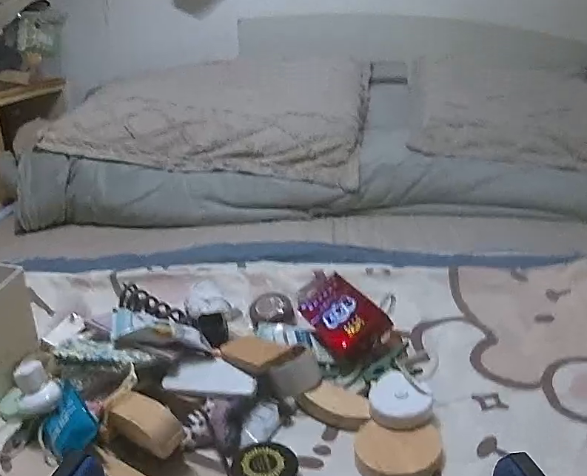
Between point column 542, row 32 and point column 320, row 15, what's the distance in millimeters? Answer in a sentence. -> I get 626 mm.
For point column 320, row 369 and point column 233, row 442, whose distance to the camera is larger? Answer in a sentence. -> Point column 320, row 369 is the farther one.
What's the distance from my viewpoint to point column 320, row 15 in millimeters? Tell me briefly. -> Roughly 1143 mm.
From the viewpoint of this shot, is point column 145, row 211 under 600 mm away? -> no
